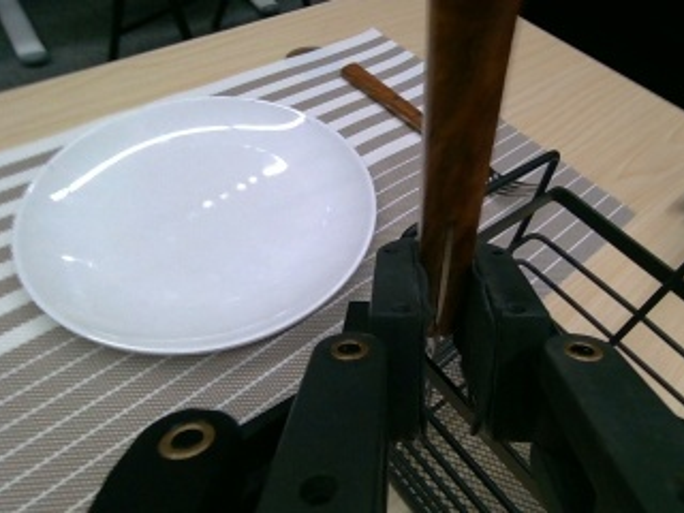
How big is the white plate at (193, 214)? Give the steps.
Real size ≈ 19.6 cm
Opposite edges: (13, 225), (372, 225)
Size in pixels = 372 - 13 = 359 px
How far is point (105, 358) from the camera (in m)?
0.230
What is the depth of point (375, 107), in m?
0.379
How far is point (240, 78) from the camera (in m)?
0.382
